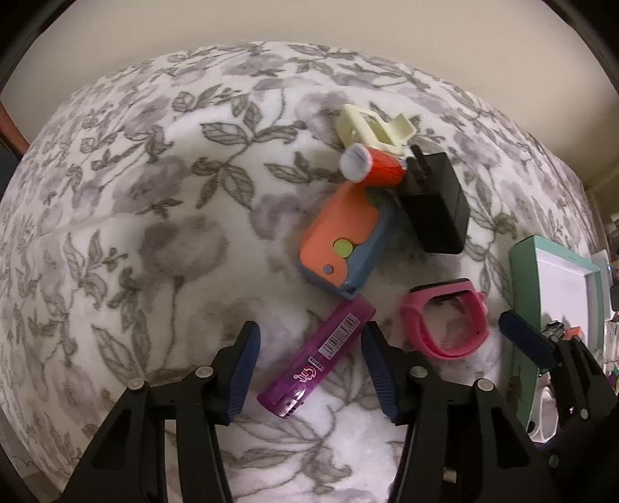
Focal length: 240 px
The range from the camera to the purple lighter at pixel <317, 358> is 114 millimetres.
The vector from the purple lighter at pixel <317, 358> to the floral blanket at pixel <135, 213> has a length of 162 millimetres.
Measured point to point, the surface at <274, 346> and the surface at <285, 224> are 73 millimetres apart.
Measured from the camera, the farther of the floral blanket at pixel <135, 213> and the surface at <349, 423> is the floral blanket at pixel <135, 213>.
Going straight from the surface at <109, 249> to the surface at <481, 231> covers 290 millimetres.
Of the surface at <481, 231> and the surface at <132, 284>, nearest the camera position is the surface at <132, 284>.
